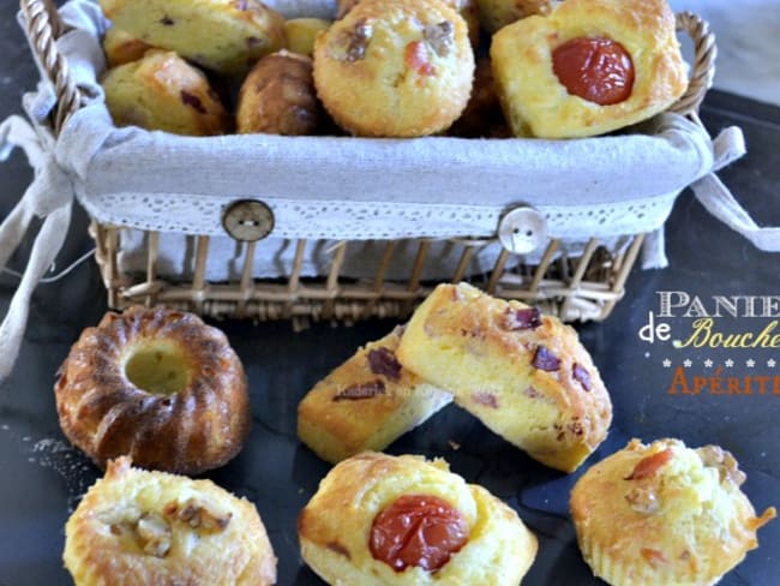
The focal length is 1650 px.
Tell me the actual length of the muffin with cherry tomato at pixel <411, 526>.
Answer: Best guess, 6.7cm.
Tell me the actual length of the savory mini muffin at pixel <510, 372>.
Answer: Best guess, 6.8cm.
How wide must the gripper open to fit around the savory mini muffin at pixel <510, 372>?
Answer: Best guess: 3.8cm.
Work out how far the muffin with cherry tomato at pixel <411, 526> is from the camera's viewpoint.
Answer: Close to 45.7cm.
